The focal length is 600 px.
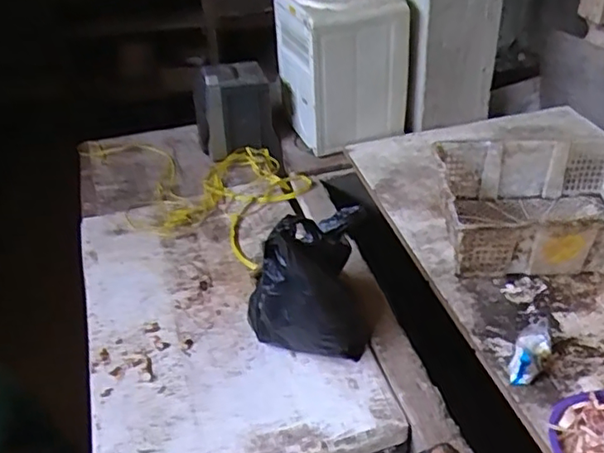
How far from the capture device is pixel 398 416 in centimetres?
106.6

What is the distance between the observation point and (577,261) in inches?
49.74

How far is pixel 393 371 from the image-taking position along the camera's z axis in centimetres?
114.2

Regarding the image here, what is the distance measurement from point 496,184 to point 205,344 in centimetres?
81.8

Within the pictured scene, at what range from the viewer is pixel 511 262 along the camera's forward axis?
128.0cm

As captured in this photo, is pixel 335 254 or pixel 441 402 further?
pixel 335 254

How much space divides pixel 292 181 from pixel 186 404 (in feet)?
2.368

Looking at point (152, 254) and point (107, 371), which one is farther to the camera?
point (152, 254)

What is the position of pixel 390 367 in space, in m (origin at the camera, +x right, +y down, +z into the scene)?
(0.170, 0.270, 1.150)

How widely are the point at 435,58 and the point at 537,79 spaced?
24.34 inches

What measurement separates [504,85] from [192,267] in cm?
136.6

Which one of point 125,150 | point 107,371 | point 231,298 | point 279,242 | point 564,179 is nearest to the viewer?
point 279,242

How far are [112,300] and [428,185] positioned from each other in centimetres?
82.8

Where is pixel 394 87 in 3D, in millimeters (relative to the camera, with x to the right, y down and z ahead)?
(261, -392, 1689)

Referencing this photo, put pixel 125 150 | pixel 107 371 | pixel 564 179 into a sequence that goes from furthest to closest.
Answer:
pixel 125 150, pixel 564 179, pixel 107 371

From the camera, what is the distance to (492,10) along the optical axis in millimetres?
1688

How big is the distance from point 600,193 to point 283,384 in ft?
3.118

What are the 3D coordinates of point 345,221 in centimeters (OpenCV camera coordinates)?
(8.3, -1.0, 115.2)

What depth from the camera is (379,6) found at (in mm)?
1628

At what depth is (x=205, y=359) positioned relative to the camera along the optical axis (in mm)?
1176

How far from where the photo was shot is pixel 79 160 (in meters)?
1.777

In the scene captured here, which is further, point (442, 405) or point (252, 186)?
point (252, 186)

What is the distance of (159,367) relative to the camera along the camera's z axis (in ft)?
3.820
